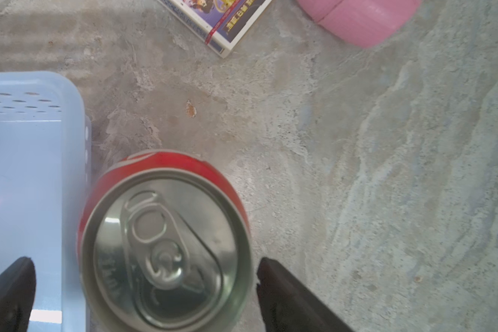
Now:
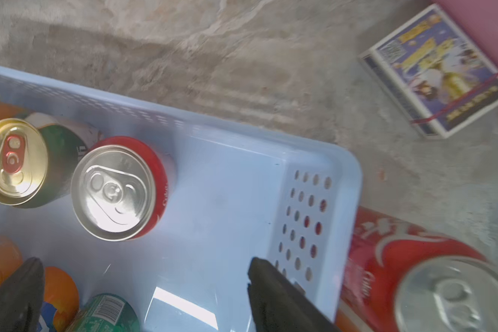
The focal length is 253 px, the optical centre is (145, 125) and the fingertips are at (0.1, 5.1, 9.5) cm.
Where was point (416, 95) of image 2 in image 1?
[193, 10]
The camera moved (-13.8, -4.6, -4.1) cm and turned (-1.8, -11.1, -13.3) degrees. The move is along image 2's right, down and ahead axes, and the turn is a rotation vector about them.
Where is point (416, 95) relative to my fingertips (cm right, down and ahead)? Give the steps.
Match in image 1: (193, 10)
Lens distortion: small
Without the rotation = (193, 10) rotated by (1.8, 11.1, 13.3) degrees = (276, 13)
Parallax in x = 276 - 416 = -140 px
Pixels from centre = 276 - 145 = 131 px
Depth = (focal length * move right - pixels from centre * move ahead) / parallax = (253 * (-13.8) - 131 * (-4.1)) / (-140) = (-3491.4 - (-537.1)) / (-140) = -2954.3 / (-140) = 21.1 cm
Right of the camera = (x - centre x) * depth / focal length = (416 - 145) * 21.1 / 253 = 22.6 cm
Down from the camera = (y - centre y) * depth / focal length = (95 - 125) * 21.1 / 253 = -2.5 cm
Offset = (right, down, depth) - fingertips = (22.6, -2.5, 21.1) - (0.1, 5.1, 9.5) = (22.5, -7.6, 11.6) cm
Between the fingers? no
